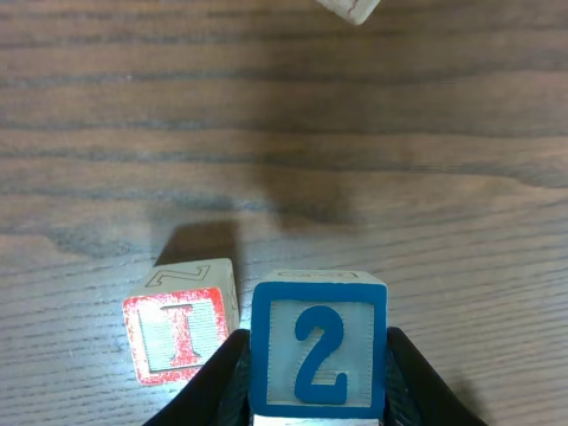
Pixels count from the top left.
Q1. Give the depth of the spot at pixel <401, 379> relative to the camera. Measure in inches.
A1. 2.7 in

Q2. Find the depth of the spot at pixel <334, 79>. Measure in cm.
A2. 13.8 cm

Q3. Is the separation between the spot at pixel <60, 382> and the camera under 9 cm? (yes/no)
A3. no

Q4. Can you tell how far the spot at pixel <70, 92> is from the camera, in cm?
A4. 13.7 cm

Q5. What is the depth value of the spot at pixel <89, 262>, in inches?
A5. 5.8 in

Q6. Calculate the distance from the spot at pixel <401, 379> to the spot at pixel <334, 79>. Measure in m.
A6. 0.105 m

